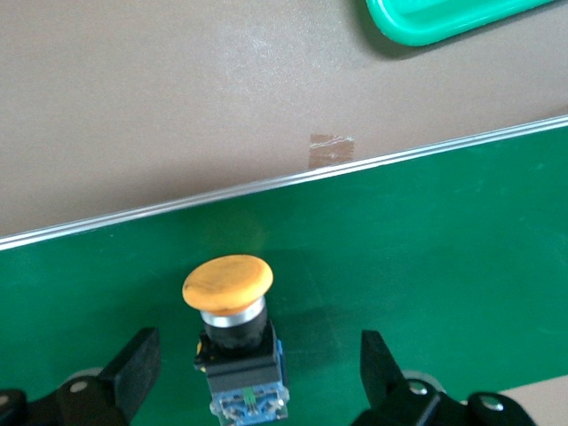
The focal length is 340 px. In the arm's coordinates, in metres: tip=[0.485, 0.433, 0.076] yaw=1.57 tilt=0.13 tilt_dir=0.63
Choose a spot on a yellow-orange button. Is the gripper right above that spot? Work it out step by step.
Yellow-orange button: pixel (232, 333)
Spot straight below the gripper: (263, 339)
Gap right in the image ≈ -0.012 m
Gap up in the image ≈ 0.017 m
Image right, in the arm's axes = (cos(yaw), sin(yaw)) = (cos(1.57), sin(1.57)) = (0.001, 1.000)
Image up, in the arm's axes = (-sin(yaw), cos(yaw)) = (-1.000, 0.001)
Move = gap right × image right + gap up × image up = -0.012 × (0.001, 1.000) + 0.017 × (-1.000, 0.001) = (-0.017, -0.012) m
New position = tip + move = (0.485, 0.433) + (-0.017, -0.012) = (0.468, 0.421) m
Distance to move = √((-0.017)² + (-0.012)²) = 0.021 m
Lined up (within 0.02 m)? 0.021 ≥ 0.02, so no
